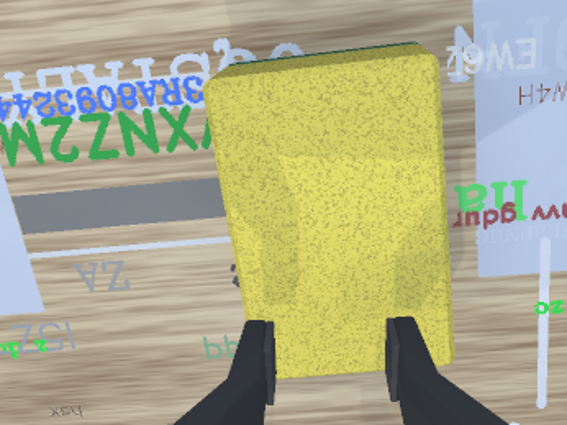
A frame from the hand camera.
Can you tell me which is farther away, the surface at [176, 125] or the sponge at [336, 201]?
The surface at [176, 125]

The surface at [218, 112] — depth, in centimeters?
About 16.5 cm

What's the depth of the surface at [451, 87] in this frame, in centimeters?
About 19.2 cm

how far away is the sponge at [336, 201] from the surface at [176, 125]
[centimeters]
About 7.1 cm

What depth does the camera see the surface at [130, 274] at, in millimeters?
About 232 mm

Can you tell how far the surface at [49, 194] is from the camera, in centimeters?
About 22.2 cm

